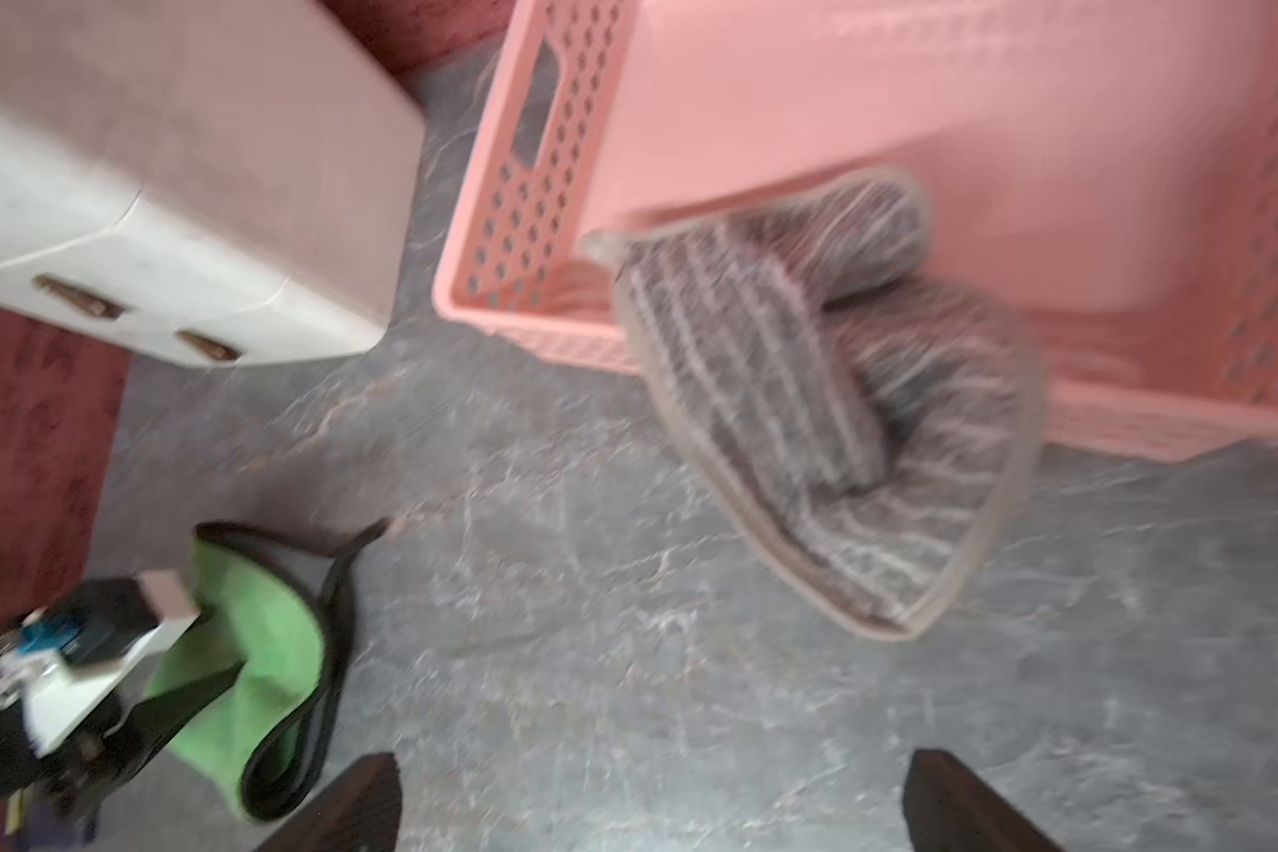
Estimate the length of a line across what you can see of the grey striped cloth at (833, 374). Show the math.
Actual size ≈ 11.1 cm
Opposite edges: (705, 473), (954, 282)
Size in the image = √((954 − 705)² + (473 − 282)²) = 314 px
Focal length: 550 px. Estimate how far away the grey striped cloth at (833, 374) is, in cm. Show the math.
Depth = focal length × actual size / size in the image = 550 × 11.1 / 314 = 19.4 cm
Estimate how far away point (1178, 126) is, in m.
0.231
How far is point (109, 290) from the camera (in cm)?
34.8
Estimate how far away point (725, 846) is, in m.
0.255
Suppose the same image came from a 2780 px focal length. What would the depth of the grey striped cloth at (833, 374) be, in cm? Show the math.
Depth = focal length × actual size / size in the image = 2780 × 11.1 / 314 = 98.3 cm
